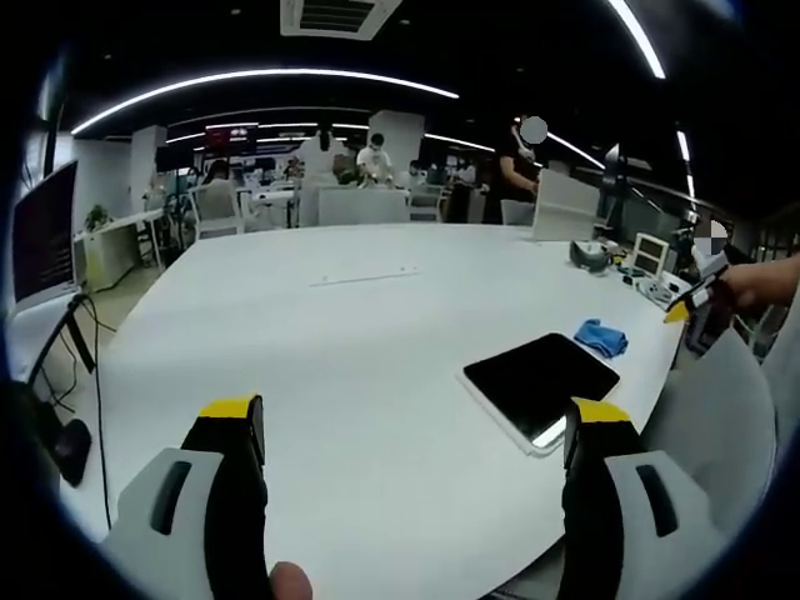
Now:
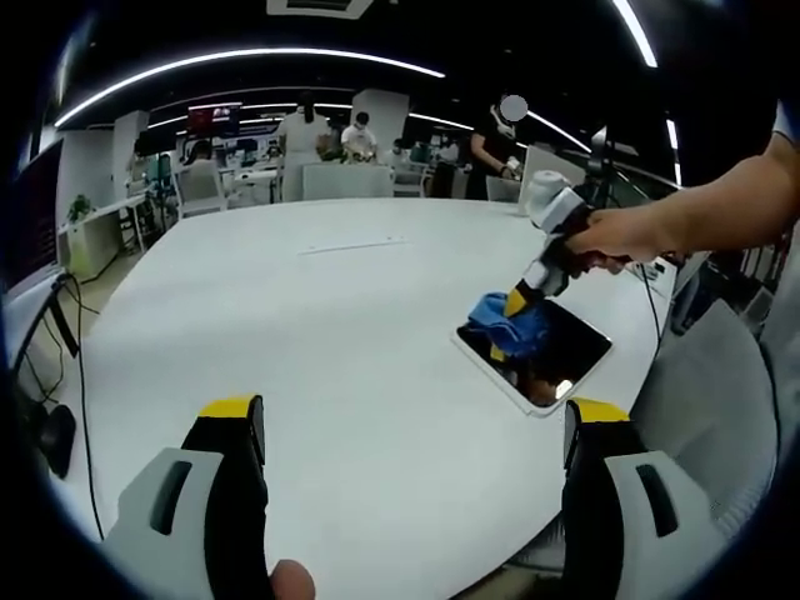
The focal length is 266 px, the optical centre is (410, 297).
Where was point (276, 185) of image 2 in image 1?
[293, 205]
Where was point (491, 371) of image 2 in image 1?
[495, 412]
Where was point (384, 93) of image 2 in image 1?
[399, 114]
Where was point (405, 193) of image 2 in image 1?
[421, 215]
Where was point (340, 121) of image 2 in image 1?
[356, 142]
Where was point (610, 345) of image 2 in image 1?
[618, 379]
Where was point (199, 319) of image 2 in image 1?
[214, 348]
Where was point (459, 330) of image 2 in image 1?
[466, 369]
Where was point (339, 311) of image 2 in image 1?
[350, 347]
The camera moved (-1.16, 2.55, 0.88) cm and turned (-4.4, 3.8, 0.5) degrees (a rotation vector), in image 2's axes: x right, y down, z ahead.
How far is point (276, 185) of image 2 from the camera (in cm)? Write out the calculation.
Same point in image 1: (293, 205)
Lens distortion: too large to triangulate
Depth ~ 238.4 cm
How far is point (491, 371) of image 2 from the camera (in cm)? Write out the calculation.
Same point in image 1: (495, 412)
Lens distortion: too large to triangulate
Depth ~ 28.7 cm
